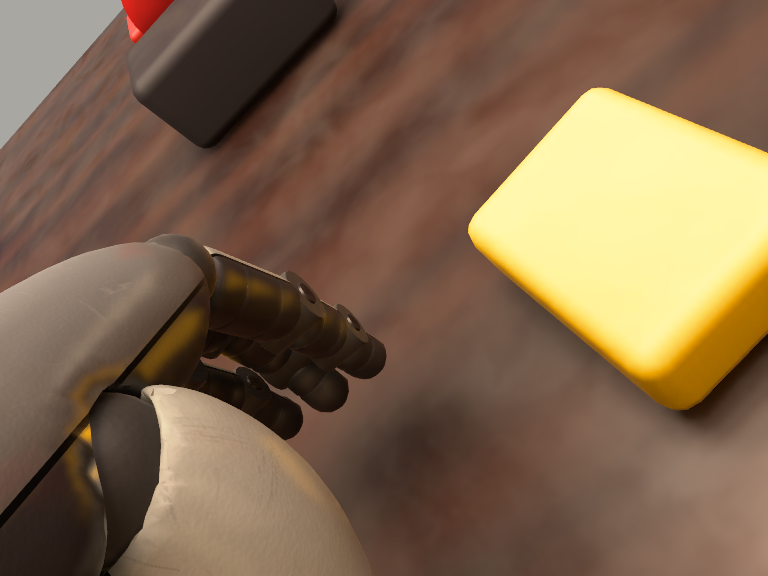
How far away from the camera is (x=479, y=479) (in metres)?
0.17

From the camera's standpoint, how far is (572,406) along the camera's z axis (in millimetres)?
169

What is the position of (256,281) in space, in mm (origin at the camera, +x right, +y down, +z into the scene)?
(-24, -1, 133)

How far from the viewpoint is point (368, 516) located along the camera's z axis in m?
0.19

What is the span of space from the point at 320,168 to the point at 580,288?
0.535 feet

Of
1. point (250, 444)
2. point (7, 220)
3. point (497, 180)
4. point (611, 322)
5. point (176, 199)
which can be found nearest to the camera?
point (250, 444)

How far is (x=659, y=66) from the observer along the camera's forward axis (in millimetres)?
203

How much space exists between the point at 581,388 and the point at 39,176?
1.617 feet

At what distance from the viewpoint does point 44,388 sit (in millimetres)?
69

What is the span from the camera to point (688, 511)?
0.14 m

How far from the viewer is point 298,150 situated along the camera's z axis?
310mm

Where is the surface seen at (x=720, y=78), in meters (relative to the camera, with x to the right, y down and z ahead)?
(0.088, -0.055, 0.188)

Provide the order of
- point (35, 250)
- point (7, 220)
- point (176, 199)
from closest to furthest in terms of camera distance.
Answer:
point (176, 199) → point (35, 250) → point (7, 220)

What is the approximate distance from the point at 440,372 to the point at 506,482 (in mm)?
39

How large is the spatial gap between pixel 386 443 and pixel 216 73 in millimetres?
217

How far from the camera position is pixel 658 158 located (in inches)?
6.10

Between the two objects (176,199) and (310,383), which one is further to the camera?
(176,199)

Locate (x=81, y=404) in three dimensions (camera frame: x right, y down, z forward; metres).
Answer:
(-0.030, 0.012, 0.071)

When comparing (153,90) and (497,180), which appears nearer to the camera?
(497,180)

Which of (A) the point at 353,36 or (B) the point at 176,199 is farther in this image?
(B) the point at 176,199

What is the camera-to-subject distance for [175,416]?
0.08 m

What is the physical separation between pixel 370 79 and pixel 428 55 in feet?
0.10

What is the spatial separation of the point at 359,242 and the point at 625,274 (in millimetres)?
121
